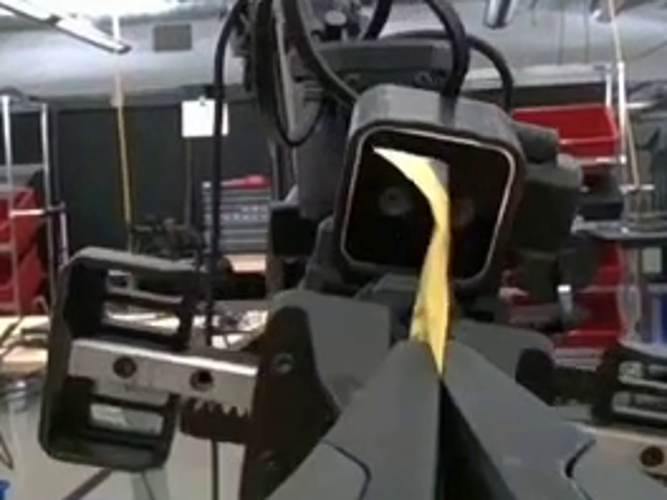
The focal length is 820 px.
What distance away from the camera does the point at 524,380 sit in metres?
0.200

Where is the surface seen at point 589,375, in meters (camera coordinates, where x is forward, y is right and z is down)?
(0.223, 0.071, 0.034)

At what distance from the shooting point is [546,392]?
0.674ft

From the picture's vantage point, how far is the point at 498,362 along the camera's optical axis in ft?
0.645

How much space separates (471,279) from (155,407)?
93 mm

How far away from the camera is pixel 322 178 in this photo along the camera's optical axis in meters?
0.280

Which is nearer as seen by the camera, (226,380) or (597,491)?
(597,491)

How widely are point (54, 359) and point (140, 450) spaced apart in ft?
0.110

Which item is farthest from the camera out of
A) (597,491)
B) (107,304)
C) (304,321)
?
(107,304)

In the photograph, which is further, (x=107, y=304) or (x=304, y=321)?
(x=107, y=304)

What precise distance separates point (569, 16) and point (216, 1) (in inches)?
81.96

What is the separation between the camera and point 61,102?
4.523 metres

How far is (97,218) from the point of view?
449.5 centimetres

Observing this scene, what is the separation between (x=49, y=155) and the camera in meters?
4.471

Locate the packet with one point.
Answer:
[435,268]

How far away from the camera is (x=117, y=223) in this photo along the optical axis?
4.489 metres

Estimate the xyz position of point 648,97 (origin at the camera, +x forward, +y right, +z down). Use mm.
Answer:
(4418, 1727, -839)

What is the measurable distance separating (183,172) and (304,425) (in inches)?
170.18
